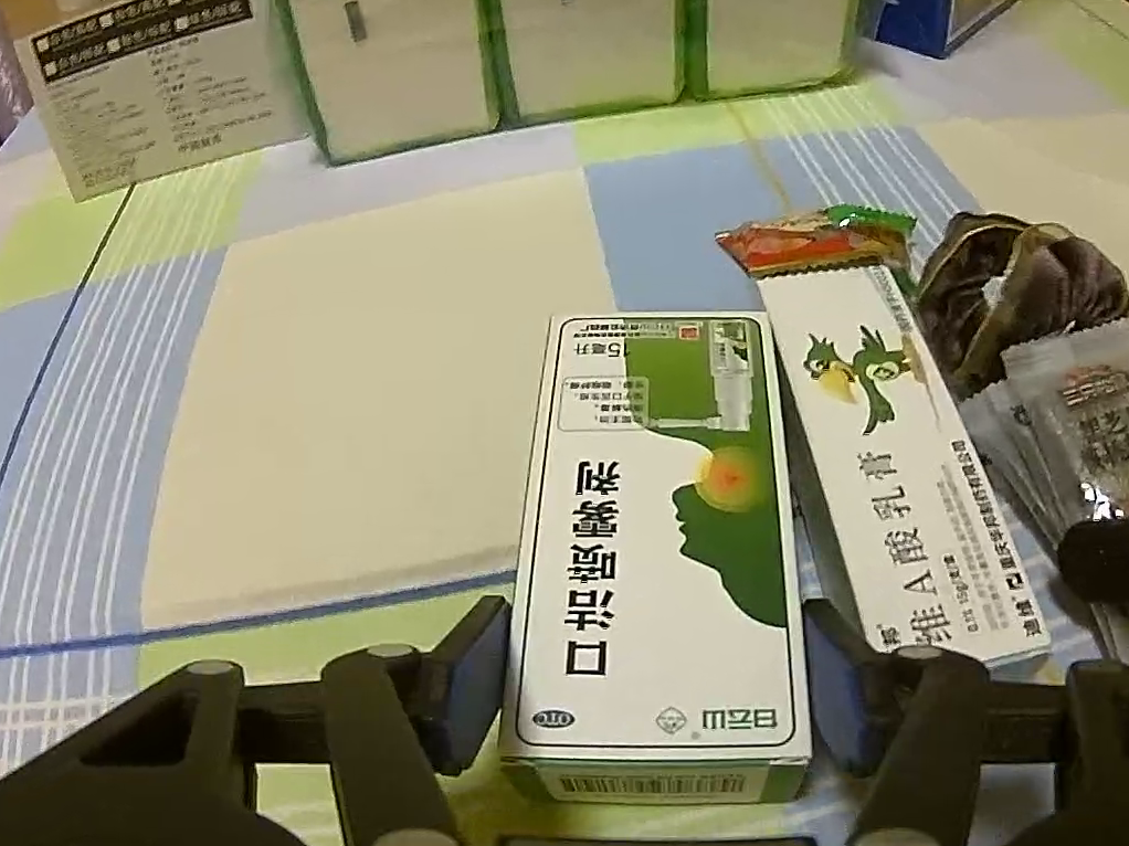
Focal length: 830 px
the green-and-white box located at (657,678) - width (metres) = 0.05
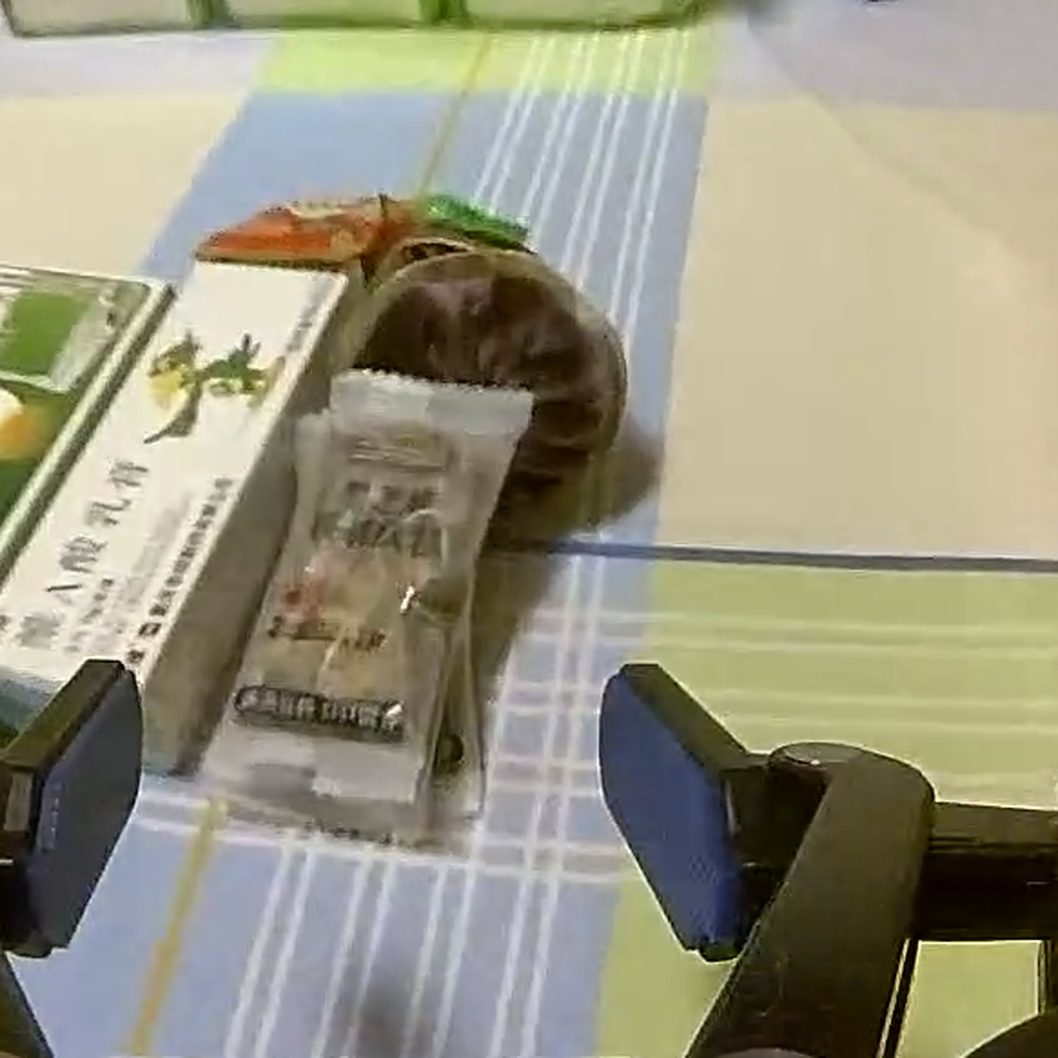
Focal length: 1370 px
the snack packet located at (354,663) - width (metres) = 0.04
